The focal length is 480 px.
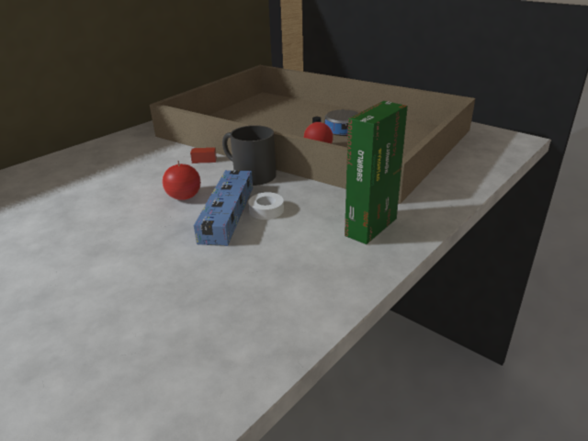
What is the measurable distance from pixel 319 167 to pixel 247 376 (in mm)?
461

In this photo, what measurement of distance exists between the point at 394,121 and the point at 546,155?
0.71m

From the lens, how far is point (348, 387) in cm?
149.2

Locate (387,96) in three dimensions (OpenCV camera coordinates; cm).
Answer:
(22.6, -30.0, 116.5)

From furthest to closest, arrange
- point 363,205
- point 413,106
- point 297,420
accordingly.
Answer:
point 297,420 → point 413,106 → point 363,205

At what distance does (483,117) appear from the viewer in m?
1.25

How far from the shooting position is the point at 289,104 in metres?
1.28

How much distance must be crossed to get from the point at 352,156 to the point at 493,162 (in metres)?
0.43

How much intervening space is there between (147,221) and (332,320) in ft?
1.22

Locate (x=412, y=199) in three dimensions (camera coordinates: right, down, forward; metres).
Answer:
(0.207, -0.036, 0.833)

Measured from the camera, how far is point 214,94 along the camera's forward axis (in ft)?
3.99

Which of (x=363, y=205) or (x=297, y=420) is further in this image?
(x=297, y=420)

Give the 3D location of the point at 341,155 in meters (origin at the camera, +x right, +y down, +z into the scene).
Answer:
(0.083, -0.114, 0.845)

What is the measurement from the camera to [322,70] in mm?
1533

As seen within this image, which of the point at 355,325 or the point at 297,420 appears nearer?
the point at 355,325

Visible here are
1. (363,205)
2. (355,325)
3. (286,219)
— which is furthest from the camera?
(286,219)

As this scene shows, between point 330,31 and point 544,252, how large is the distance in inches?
53.04

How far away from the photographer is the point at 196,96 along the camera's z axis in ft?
3.83

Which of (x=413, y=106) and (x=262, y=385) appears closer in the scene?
(x=262, y=385)

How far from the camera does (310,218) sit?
790mm

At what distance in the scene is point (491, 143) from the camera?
1.03 meters

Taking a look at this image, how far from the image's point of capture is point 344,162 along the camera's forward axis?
0.85m

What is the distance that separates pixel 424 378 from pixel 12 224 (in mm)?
1225
